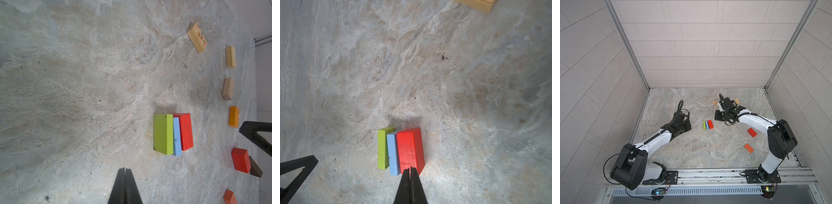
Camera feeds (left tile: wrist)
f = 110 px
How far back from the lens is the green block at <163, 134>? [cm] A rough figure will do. About 19 cm.
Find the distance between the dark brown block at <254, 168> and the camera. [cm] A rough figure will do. I'd say 46 cm.
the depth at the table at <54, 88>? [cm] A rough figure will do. That's 12 cm.
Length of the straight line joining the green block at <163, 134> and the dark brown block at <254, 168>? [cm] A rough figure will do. I'd say 51 cm.
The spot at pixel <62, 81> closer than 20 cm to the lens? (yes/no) yes
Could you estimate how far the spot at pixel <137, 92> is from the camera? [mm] Somewhere near 195 mm.
